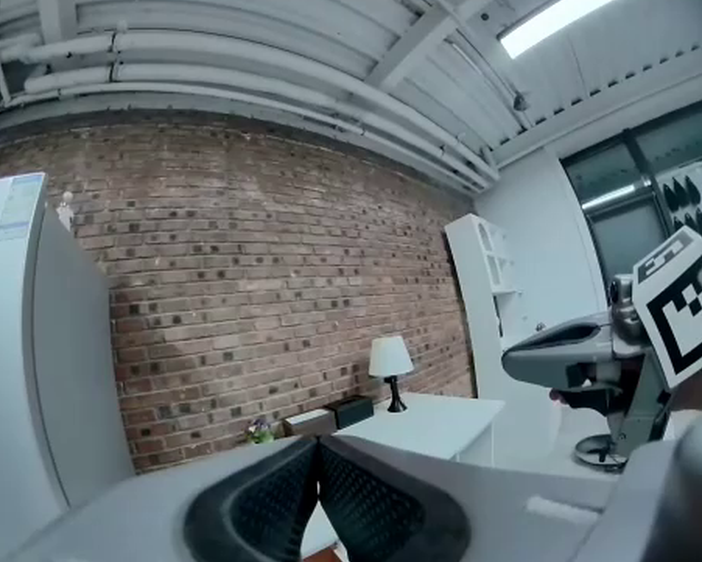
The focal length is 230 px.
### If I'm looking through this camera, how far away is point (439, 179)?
2.535 metres

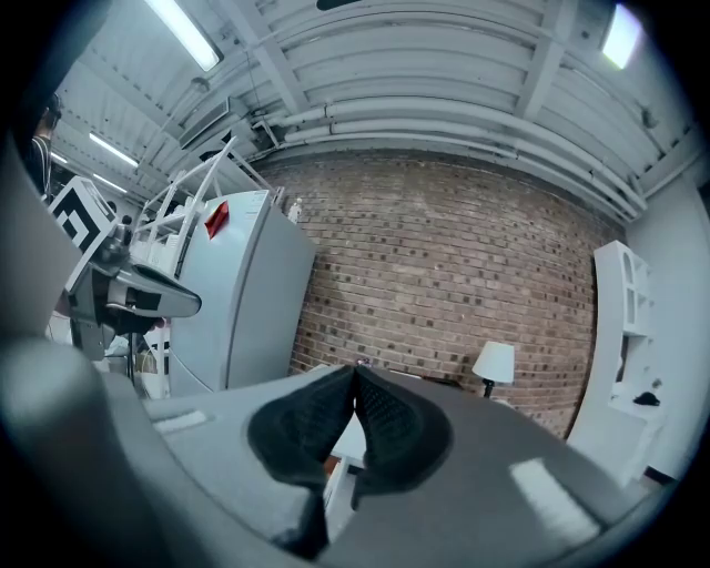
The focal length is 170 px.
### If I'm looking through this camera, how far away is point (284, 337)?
0.933 metres

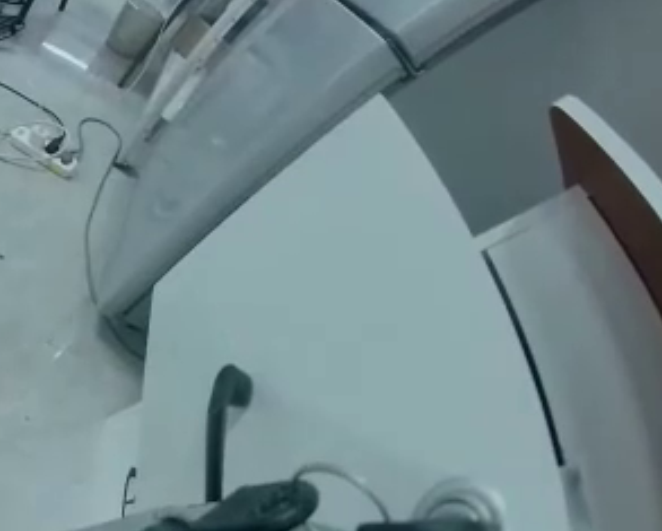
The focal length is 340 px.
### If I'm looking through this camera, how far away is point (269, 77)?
0.458 metres

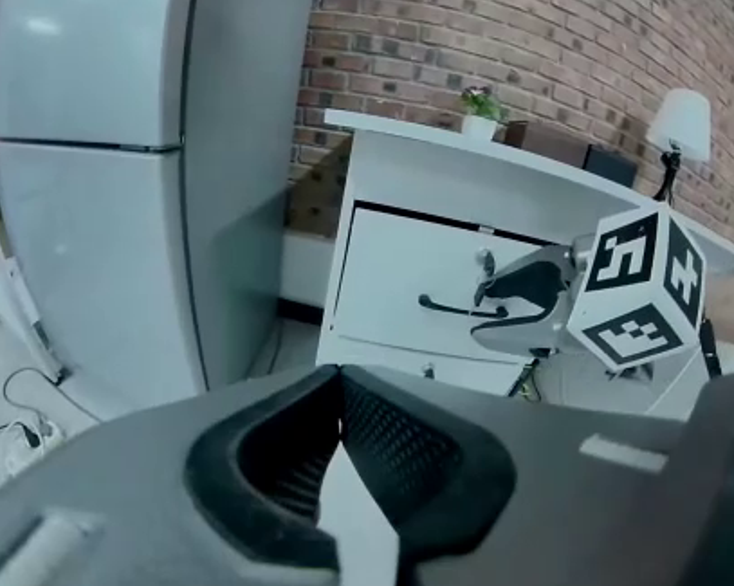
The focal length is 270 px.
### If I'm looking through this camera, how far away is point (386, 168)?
0.276 metres

